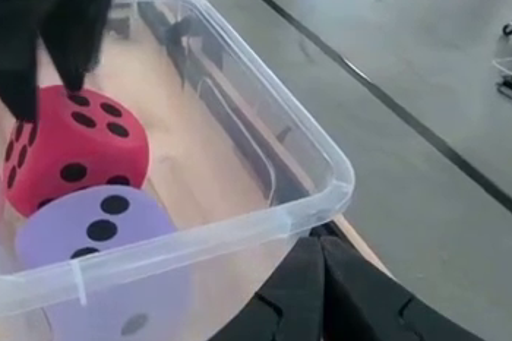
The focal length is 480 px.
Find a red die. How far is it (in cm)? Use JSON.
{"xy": [84, 150], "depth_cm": 31.3}
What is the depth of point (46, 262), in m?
0.25
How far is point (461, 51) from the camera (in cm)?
282.0
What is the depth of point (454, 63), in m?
2.69
